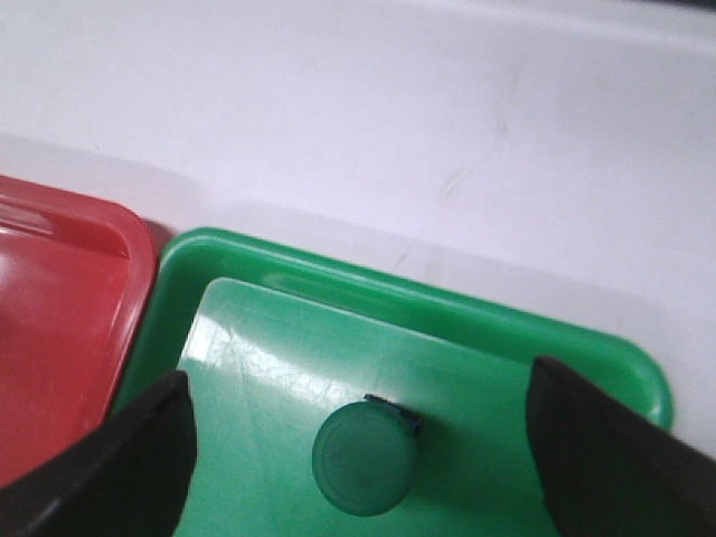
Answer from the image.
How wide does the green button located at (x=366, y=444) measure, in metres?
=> About 0.037 m
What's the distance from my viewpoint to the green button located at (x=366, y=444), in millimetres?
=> About 195 mm
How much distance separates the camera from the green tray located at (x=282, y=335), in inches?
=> About 11.3 in
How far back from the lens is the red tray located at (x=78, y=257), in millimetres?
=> About 309 mm
